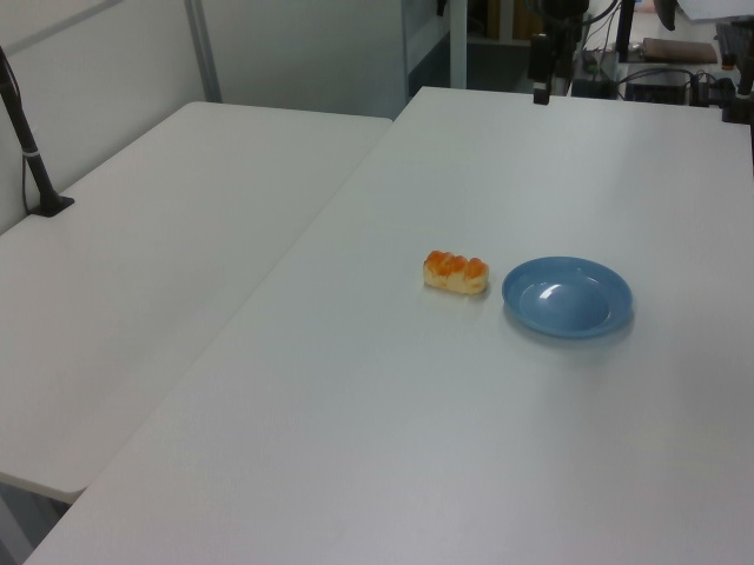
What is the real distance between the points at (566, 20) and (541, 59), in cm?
7.2
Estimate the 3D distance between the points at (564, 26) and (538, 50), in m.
0.06
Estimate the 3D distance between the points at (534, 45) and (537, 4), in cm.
5.6
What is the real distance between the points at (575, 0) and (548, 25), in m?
0.04
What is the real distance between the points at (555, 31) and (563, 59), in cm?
11.0
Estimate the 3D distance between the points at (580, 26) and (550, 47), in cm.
12.8
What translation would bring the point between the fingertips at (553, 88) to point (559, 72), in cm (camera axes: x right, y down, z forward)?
1.5, -3.2, 2.7
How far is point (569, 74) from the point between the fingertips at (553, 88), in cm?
4.4
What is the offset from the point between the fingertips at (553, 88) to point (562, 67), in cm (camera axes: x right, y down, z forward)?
1.9, -3.6, 1.9
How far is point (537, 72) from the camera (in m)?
0.95
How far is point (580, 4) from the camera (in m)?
0.93
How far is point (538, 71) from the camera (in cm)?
95.8
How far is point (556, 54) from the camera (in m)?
0.96
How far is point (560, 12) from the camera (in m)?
0.93
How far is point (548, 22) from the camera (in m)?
0.94
